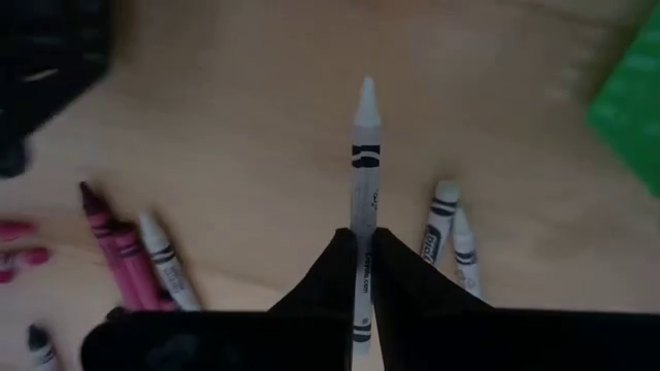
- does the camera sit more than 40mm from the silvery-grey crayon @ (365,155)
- Yes.
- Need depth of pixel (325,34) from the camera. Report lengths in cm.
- 10.6cm.
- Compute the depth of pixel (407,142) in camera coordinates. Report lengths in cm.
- 12.1cm.
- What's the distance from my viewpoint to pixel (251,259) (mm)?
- Roughly 151mm from the viewpoint.
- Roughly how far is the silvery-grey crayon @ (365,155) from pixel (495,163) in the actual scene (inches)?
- Just about 2.2in.
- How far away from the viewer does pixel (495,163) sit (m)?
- Its depth is about 0.122m.
